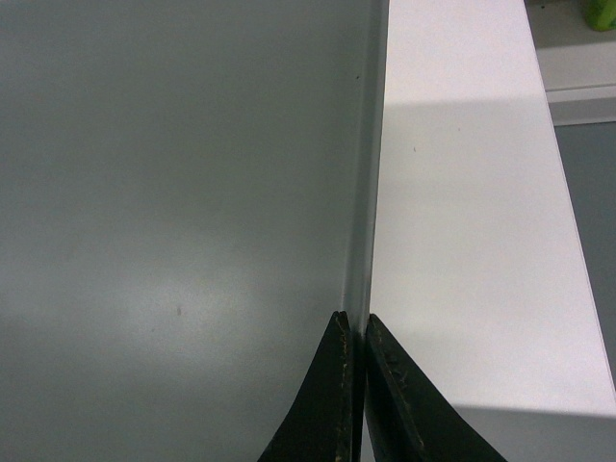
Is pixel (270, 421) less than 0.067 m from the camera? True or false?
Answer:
false
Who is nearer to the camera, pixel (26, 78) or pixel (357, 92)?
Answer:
pixel (357, 92)
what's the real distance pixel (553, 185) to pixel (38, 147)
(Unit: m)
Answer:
0.293 m
